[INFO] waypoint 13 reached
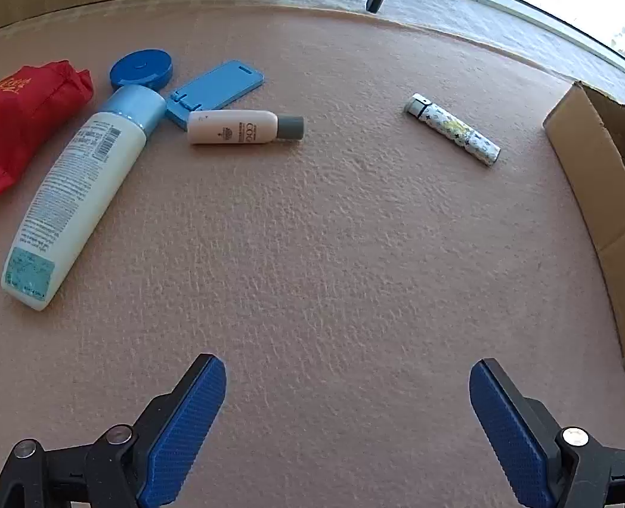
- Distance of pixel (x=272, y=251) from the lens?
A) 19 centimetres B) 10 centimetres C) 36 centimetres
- A) 19 centimetres
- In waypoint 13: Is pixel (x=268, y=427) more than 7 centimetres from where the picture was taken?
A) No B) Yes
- B) Yes
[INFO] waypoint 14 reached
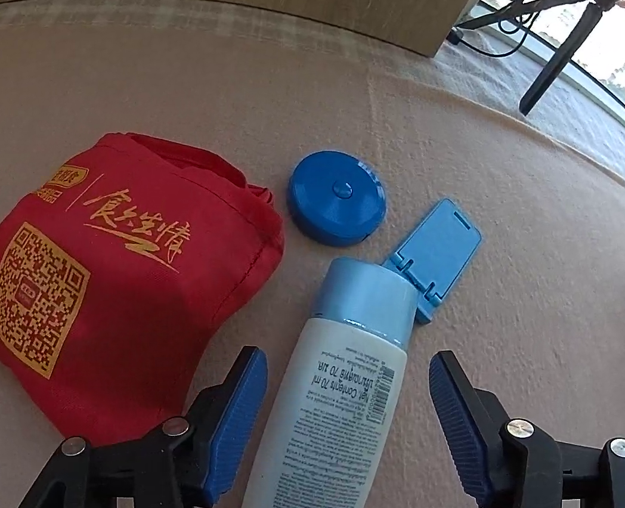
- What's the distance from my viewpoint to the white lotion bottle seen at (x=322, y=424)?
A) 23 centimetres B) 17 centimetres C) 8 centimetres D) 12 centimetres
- D) 12 centimetres
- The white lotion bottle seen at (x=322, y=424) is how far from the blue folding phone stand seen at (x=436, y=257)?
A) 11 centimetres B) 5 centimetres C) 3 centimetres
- A) 11 centimetres
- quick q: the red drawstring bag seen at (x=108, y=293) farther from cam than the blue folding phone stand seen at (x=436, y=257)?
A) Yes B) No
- B) No
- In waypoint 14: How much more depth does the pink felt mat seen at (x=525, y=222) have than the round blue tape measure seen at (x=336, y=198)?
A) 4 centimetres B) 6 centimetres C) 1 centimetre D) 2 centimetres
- B) 6 centimetres
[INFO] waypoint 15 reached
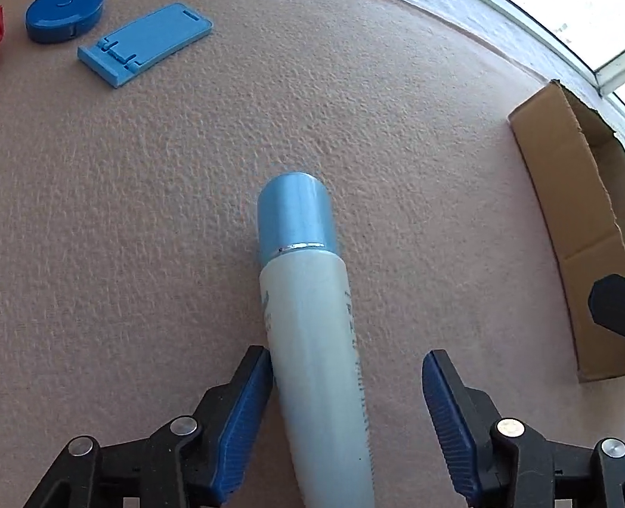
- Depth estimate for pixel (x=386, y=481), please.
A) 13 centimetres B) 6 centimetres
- A) 13 centimetres
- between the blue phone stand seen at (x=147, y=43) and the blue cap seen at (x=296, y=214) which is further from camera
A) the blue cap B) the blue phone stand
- B) the blue phone stand
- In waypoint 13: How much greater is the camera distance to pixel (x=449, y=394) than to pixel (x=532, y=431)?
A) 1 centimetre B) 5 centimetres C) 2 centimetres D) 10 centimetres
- D) 10 centimetres
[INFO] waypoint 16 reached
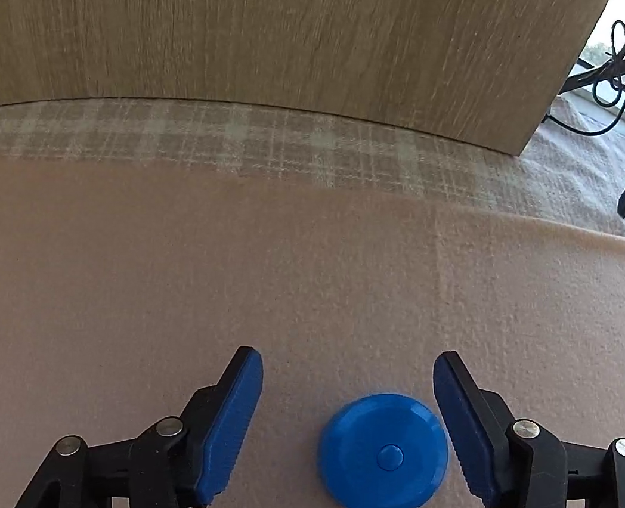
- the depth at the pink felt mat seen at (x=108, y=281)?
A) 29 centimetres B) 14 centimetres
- B) 14 centimetres
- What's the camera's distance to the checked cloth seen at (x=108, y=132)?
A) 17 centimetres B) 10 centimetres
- A) 17 centimetres
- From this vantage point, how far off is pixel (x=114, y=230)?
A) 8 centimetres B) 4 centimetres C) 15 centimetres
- C) 15 centimetres
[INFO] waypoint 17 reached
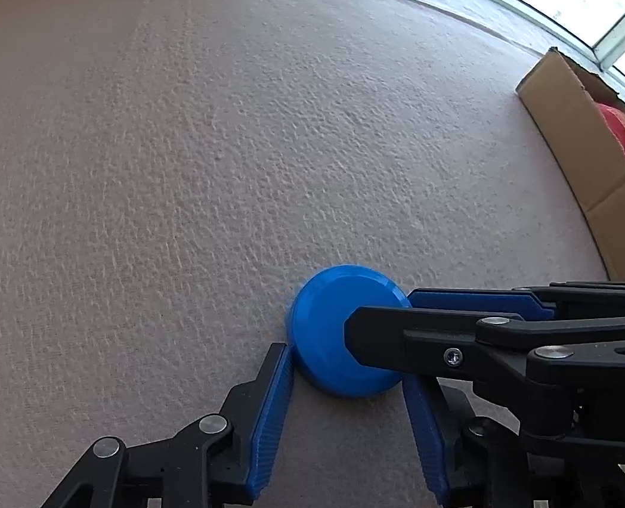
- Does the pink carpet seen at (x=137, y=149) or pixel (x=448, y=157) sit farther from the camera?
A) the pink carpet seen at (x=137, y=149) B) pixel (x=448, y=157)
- B) pixel (x=448, y=157)
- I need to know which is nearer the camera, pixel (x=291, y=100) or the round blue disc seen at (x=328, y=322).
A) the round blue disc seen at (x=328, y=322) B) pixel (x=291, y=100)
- A) the round blue disc seen at (x=328, y=322)
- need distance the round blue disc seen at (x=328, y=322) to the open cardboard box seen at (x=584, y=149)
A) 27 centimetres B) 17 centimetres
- A) 27 centimetres
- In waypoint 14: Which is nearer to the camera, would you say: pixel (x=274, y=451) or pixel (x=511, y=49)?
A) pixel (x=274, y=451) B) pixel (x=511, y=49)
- A) pixel (x=274, y=451)
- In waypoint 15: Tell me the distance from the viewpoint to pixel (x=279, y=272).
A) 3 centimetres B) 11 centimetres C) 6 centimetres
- B) 11 centimetres
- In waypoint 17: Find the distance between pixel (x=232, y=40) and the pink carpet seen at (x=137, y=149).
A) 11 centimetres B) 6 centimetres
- A) 11 centimetres
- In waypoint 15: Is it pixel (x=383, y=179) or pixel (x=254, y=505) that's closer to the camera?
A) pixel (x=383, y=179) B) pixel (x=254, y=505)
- B) pixel (x=254, y=505)
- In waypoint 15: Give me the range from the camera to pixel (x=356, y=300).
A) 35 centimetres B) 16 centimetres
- B) 16 centimetres
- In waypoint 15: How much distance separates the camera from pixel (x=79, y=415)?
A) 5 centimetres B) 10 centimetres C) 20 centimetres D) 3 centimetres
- B) 10 centimetres
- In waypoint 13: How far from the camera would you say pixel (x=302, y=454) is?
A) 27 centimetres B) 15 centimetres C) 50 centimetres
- B) 15 centimetres
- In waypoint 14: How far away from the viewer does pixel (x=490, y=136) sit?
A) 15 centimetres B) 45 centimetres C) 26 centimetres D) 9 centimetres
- C) 26 centimetres
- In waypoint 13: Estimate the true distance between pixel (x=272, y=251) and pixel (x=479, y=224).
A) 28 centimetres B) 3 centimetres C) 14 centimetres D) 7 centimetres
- C) 14 centimetres
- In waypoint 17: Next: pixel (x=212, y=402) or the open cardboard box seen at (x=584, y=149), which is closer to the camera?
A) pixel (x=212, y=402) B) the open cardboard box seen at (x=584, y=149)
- A) pixel (x=212, y=402)
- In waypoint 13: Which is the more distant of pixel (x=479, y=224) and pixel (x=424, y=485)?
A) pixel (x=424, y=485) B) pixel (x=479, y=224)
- B) pixel (x=479, y=224)
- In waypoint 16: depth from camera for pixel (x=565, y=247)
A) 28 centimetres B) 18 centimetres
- B) 18 centimetres
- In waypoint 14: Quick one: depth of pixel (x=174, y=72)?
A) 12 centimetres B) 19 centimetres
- B) 19 centimetres
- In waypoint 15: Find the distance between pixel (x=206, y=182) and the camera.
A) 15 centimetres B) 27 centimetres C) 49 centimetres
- A) 15 centimetres
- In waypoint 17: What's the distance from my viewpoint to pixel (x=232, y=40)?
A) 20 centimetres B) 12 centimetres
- A) 20 centimetres
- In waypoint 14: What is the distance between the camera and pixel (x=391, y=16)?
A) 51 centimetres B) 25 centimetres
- B) 25 centimetres
